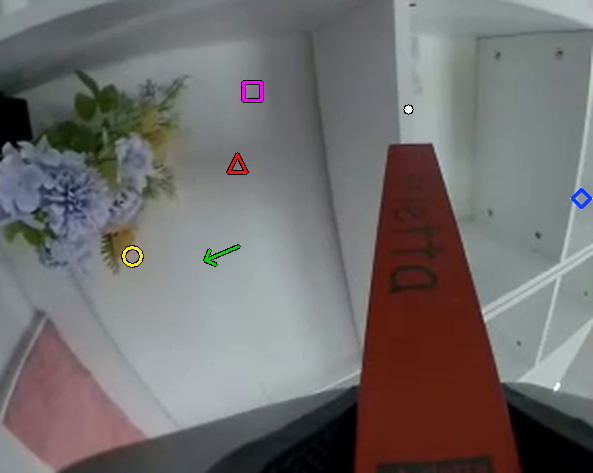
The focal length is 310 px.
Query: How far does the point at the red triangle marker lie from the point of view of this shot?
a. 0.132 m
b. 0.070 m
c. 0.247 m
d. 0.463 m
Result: d
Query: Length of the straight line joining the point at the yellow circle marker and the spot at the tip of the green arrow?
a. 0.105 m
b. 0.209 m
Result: a
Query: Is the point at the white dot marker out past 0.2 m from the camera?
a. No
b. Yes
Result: b
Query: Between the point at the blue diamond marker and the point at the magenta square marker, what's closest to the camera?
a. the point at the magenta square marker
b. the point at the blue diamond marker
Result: a
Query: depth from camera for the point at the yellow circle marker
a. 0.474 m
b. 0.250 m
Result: a
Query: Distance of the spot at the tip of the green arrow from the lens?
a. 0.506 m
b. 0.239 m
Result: a
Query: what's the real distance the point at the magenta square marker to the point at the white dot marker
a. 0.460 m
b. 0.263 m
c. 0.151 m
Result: b
